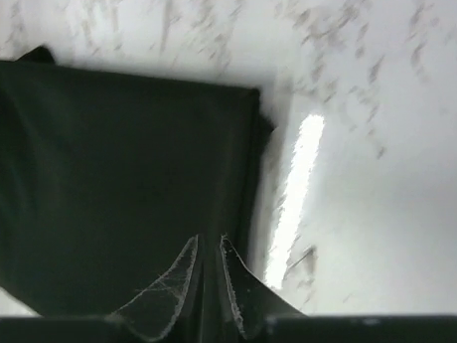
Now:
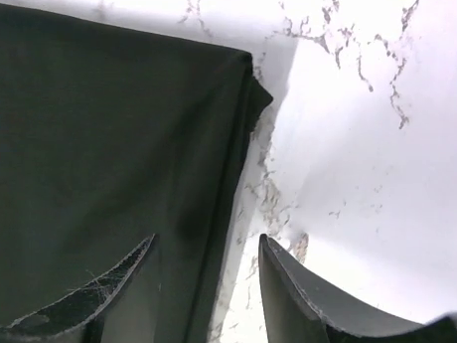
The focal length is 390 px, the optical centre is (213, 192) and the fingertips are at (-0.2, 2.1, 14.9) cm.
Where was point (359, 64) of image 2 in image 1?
[343, 109]
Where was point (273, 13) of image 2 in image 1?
[278, 74]
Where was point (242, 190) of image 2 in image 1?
[261, 211]
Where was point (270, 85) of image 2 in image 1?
[277, 124]
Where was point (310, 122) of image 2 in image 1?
[310, 156]
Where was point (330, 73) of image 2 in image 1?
[322, 116]
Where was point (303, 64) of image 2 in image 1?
[303, 111]
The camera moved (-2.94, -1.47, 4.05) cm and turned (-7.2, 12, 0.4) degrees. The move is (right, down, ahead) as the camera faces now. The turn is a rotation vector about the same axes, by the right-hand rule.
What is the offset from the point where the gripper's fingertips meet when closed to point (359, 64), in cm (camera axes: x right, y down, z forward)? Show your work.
Match in image 1: (343, 109)
Lens distortion: small
Corrected for the turn = (343, 109) rotated by (7.2, -12, -0.4) degrees = (259, 60)
Shift in x = 259 - 359 = -100 px
Pixels from centre = 259 - 213 = 46 px
Depth = (focal length × move right - pixels from centre × move ahead) / shift = (390 × (-2.94) - 46 × 4.05) / (-100) = (-1146.6 - 186.3) / (-100) = -1332.9 / (-100) = 13.3 cm
Right of the camera = (x - centre x) × depth / focal length = (359 - 213) × 13.3 / 390 = 5.0 cm
Down from the camera = (y - centre y) × depth / focal length = (64 - 192) × 13.3 / 390 = -4.4 cm
Offset = (right, down, depth) - fingertips = (5.0, -4.4, 13.3) - (-0.2, 2.1, 14.9) = (5.2, -6.5, -1.6) cm
If I closed now, would that point be between the fingertips? no
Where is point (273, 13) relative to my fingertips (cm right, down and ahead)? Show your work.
Match in image 1: (278, 74)
Lens distortion: small
Corrected for the turn = (278, 74) rotated by (7.2, -12, -0.4) degrees = (196, 20)
Shift in x = 196 - 273 = -77 px
Pixels from centre = 196 - 213 = -17 px
Depth = (focal length × move right - pixels from centre × move ahead) / shift = (390 × (-2.94) - (-17) × 4.05) / (-77) = (-1146.6 - (-68.85)) / (-77) = -1077.75 / (-77) = 14.0 cm
Right of the camera = (x - centre x) × depth / focal length = (273 - 213) × 14.0 / 390 = 2.2 cm
Down from the camera = (y - centre y) × depth / focal length = (13 - 192) × 14.0 / 390 = -6.4 cm
Offset = (right, down, depth) - fingertips = (2.2, -6.4, 14.0) - (-0.2, 2.1, 14.9) = (2.4, -8.5, -0.9) cm
If I closed now, would that point be between the fingertips? no
